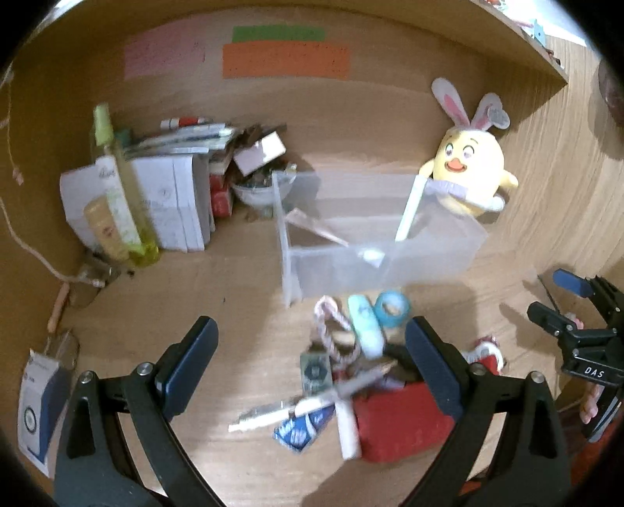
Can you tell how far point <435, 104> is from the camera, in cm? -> approx. 36.7 centimeters
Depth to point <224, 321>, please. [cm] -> approx. 22.6 centimeters
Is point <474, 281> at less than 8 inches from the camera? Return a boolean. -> false
